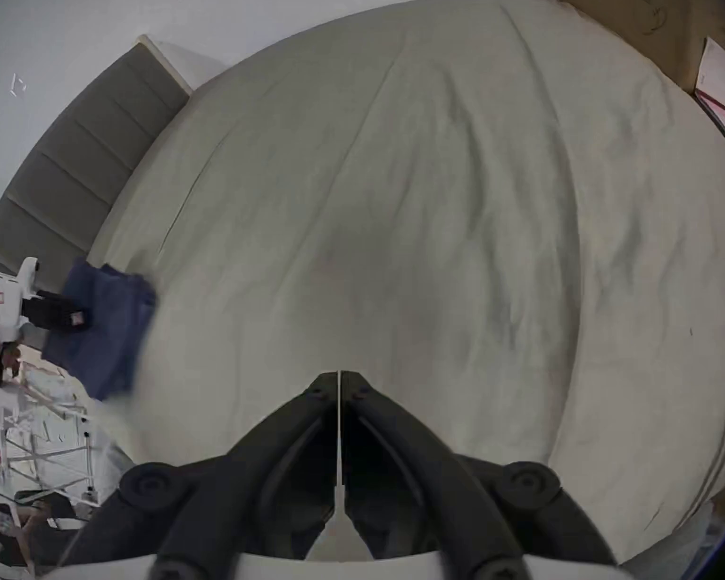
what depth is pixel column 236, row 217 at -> Approx. 28 centimeters.
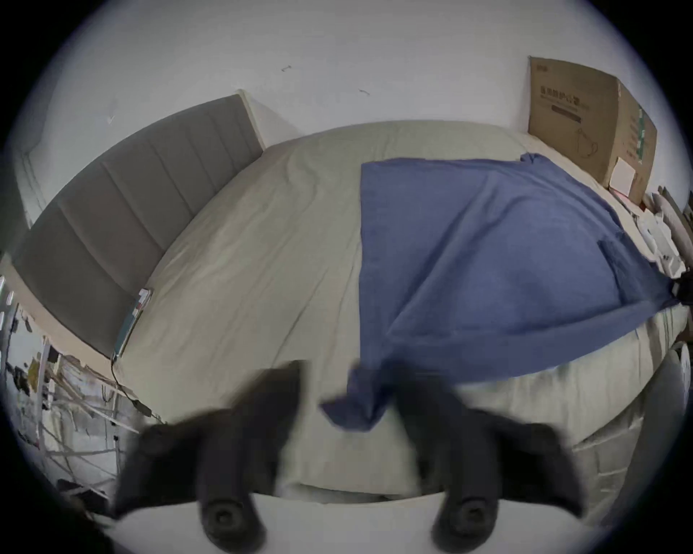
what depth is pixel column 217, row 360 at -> Approx. 19 centimeters.
